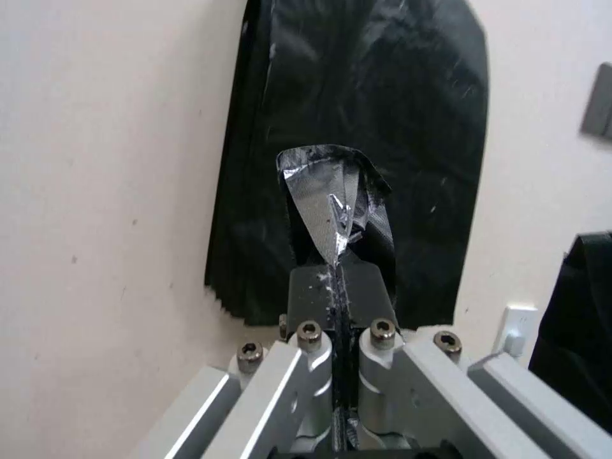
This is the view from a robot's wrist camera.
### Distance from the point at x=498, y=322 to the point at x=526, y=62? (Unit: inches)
around 14.5 inches

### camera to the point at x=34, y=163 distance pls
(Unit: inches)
around 12.4 inches

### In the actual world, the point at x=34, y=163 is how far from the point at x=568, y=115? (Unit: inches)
around 30.3 inches

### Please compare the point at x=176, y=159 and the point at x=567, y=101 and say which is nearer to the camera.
the point at x=176, y=159

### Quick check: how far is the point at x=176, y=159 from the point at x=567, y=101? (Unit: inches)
around 24.5 inches

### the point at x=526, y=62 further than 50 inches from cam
no

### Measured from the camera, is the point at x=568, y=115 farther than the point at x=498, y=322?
no

